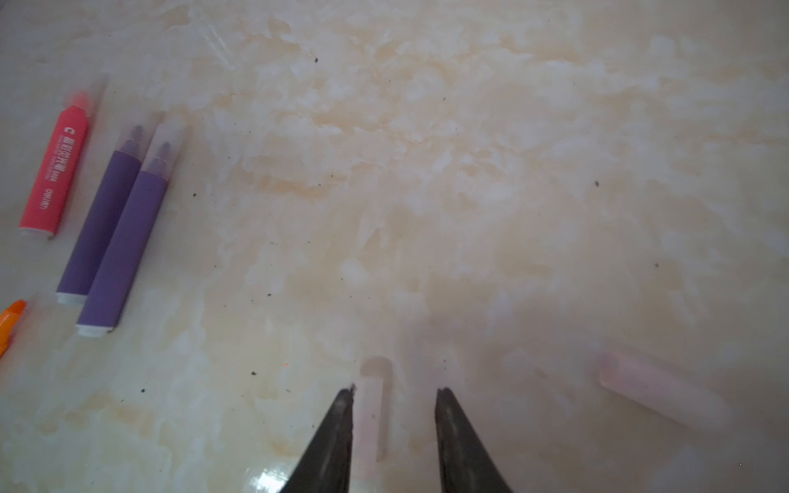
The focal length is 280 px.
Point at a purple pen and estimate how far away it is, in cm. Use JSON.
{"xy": [100, 317], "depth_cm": 15.9}
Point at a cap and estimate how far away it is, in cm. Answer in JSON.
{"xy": [171, 130], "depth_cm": 20.3}
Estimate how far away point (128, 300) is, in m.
0.171
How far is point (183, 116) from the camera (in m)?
0.211
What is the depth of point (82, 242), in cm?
17.4
